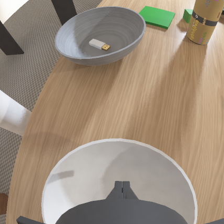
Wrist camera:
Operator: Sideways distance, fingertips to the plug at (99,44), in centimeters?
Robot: 4 cm left
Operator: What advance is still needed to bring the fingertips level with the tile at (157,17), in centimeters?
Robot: 16 cm
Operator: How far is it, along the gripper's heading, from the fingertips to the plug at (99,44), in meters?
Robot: 0.12 m
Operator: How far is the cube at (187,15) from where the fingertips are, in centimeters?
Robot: 37 cm
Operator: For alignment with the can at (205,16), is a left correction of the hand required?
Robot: No
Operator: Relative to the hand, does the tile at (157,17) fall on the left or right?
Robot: Right
